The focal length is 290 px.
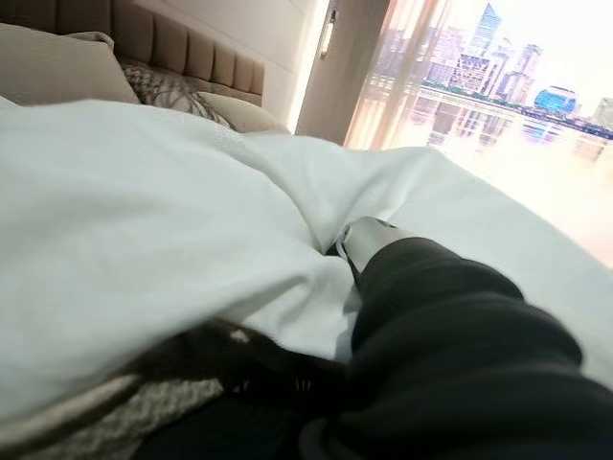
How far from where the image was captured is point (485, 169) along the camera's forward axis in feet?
7.703

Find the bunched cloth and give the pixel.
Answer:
(145, 220)

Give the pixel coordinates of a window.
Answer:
(498, 86)

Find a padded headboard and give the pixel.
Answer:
[173, 49]
